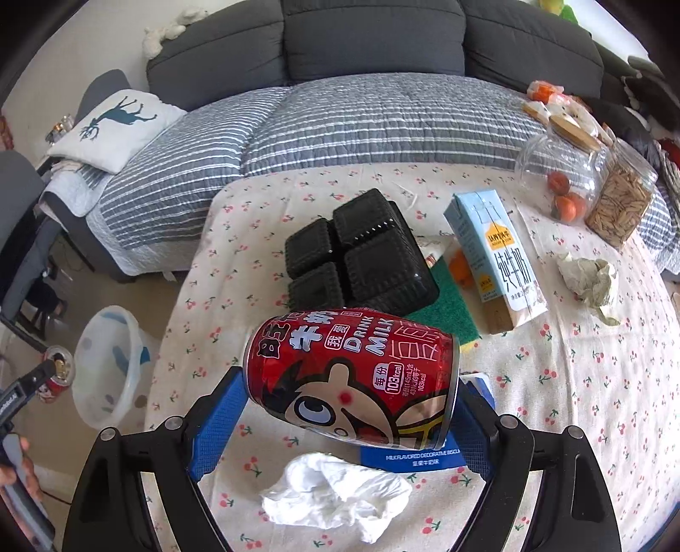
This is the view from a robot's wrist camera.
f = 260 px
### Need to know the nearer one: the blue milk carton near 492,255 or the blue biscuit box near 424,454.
blue biscuit box

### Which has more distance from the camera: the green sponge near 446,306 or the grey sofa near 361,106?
grey sofa

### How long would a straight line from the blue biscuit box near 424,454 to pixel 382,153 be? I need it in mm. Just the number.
379

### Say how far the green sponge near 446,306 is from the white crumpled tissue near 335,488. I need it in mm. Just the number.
149

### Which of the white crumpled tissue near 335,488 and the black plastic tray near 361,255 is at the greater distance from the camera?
black plastic tray

